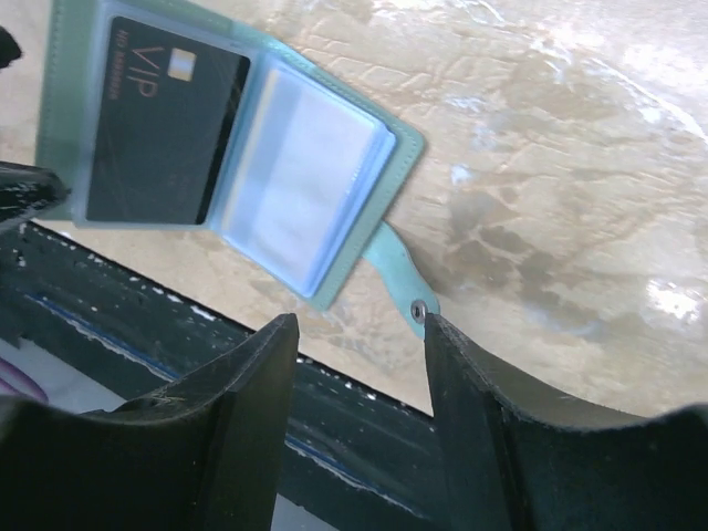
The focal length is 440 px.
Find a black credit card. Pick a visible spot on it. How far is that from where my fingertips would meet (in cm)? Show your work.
Where the fingertips would meet: pixel (358, 324), depth ~ 14.9 cm
Black credit card: pixel (173, 87), depth ~ 17.8 cm
Forward = object depth - fingertip depth = 17.8 - 14.9 = 2.9 cm
Right of the fingertips ~ -7.7 cm
Down from the fingertips ~ -9.4 cm
Distance = sqrt(forward**2 + right**2 + down**2) = sqrt(2.9**2 + (-7.7)**2 + (-9.4)**2) = 12.5 cm
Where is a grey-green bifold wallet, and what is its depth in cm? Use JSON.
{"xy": [183, 121], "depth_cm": 18.8}
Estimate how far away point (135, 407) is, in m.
0.070
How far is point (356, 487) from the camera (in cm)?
25.7
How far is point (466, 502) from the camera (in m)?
0.090
